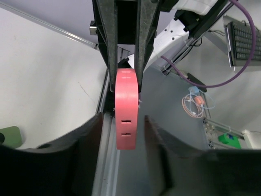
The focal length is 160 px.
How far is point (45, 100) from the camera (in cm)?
47.7
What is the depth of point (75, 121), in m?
0.484
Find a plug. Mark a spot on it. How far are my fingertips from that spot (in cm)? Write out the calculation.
Where the fingertips would meet: pixel (123, 118), depth: about 14.9 cm
Plug: pixel (125, 110), depth: about 12.7 cm
Ahead = object depth - fingertip depth = 12.7 - 14.9 = -2.2 cm
Right of the fingertips: about 0.3 cm
Down from the fingertips: about -0.8 cm
Total distance = sqrt(ahead^2 + right^2 + down^2) = sqrt((-2.2)^2 + 0.3^2 + (-0.8)^2) = 2.4 cm
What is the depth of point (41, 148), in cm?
7.1
